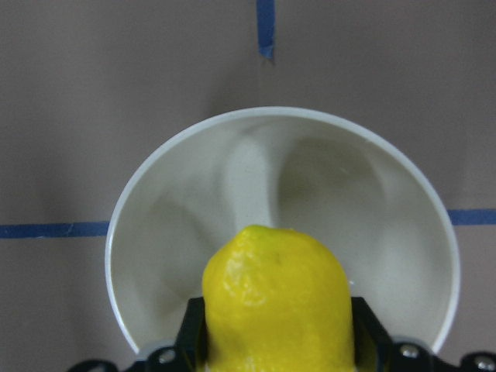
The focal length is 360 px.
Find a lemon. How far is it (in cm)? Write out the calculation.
Location: (277, 300)
Endpoints: (204, 298), (349, 298)
Apparent size = 349 − 204 = 145 px
Physical size ≈ 5.5 cm
Depth = focal length × physical size ÷ apparent size = 360 × 5.5 ÷ 145 = 13.7 cm
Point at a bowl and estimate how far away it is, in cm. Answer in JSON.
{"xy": [305, 170], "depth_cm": 21.3}
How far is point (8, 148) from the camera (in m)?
0.23
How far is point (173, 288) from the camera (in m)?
0.20
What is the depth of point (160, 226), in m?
0.19
